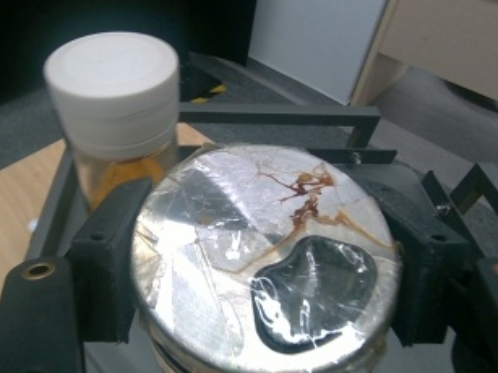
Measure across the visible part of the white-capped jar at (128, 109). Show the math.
Actual span ≈ 5.4 cm
Opposite edges: (64, 131), (179, 92)
Apparent span = √((179 - 64)² + (131 - 92)²) = 121 px
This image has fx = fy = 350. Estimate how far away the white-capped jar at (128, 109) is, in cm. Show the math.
Depth = focal length · actual span / apparent span = 350 · 5.4 / 121 = 15.6 cm
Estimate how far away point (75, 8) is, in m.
1.504
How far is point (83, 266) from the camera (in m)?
0.068
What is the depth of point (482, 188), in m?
0.234
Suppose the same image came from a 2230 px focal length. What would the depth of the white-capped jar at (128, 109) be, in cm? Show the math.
Depth = focal length · actual span / apparent span = 2230 · 5.4 / 121 = 99.5 cm
